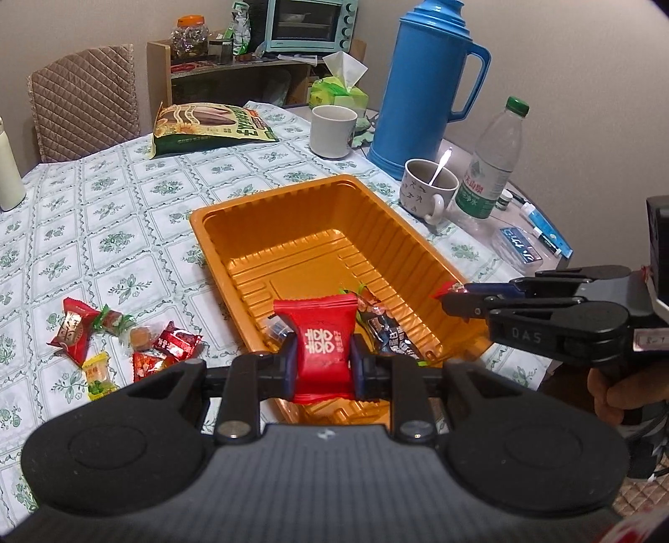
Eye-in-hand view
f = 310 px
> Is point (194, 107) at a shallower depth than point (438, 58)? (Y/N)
N
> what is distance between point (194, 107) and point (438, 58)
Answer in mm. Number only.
492
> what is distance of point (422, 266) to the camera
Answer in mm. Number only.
318
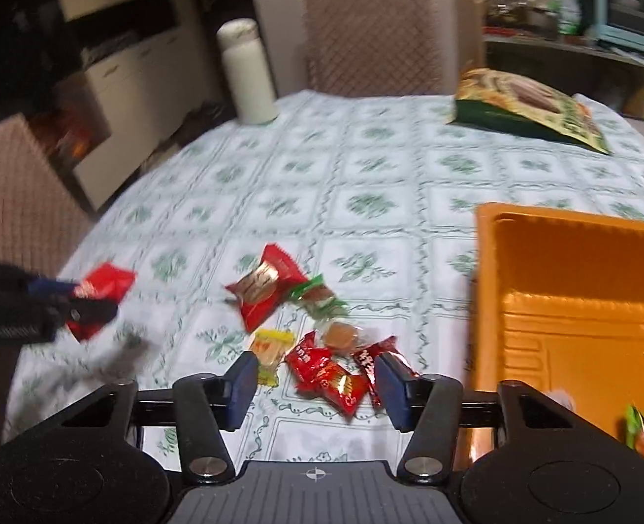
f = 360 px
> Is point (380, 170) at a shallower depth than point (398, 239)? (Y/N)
N
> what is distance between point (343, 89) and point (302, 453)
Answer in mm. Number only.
1155
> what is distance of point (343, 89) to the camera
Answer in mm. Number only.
1128
